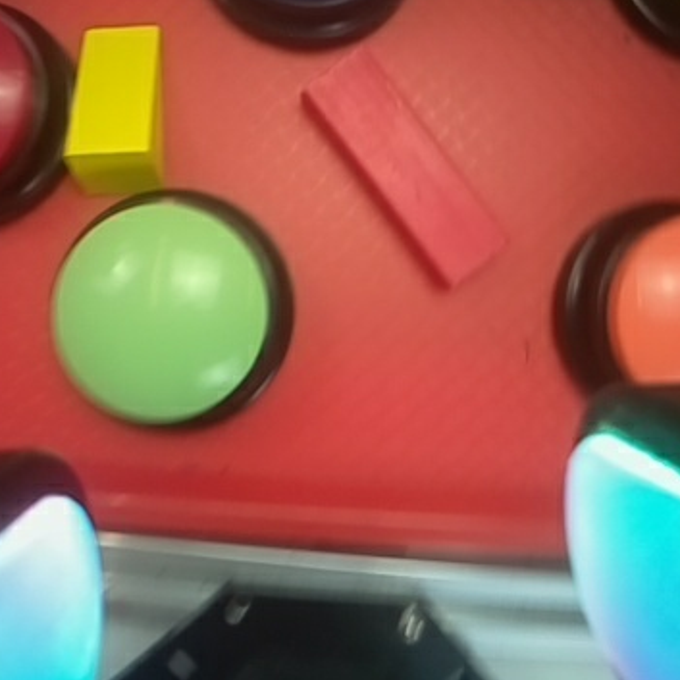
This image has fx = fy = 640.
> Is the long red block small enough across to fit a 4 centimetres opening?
Yes
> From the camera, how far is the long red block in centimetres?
About 23.1 centimetres.
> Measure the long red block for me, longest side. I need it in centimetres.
Around 8.9 centimetres long.
